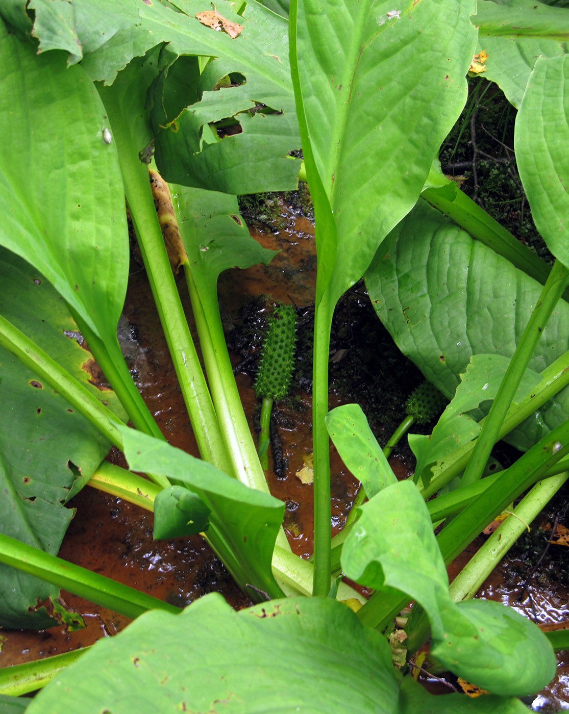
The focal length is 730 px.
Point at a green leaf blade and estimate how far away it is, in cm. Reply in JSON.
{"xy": [224, 503], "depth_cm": 71.1}
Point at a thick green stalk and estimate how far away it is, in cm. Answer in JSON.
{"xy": [159, 263], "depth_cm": 104.1}
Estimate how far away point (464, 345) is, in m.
0.99
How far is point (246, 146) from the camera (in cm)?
94.5
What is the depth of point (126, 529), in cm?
96.9
